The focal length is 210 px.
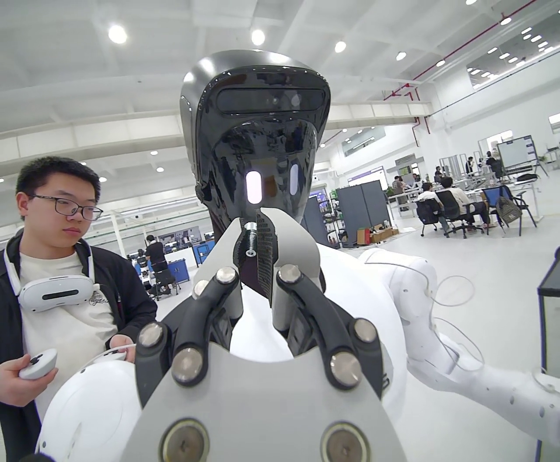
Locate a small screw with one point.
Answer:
(250, 244)

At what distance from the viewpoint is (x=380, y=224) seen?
14.546ft

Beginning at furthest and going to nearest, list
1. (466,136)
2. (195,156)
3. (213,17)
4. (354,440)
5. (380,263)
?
(466,136), (213,17), (380,263), (195,156), (354,440)

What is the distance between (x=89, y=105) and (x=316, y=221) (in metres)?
4.570

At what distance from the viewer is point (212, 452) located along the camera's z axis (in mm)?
43

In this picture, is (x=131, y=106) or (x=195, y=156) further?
(x=131, y=106)

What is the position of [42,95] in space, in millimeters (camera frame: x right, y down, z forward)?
(-3398, -1969, 2960)

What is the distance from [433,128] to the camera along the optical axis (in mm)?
6045

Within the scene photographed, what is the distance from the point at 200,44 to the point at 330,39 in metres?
2.379

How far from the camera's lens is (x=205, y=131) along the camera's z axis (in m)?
0.188

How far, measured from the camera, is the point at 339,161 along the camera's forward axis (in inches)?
250.08

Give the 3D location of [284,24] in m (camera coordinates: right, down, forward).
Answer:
(0.295, -3.247, 3.253)

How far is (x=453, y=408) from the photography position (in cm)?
101.0

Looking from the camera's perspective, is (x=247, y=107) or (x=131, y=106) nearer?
(x=247, y=107)

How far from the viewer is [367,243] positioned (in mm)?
4296

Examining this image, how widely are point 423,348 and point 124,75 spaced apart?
461.8 centimetres

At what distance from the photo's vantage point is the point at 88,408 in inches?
7.89

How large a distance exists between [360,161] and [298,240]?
708.9 cm
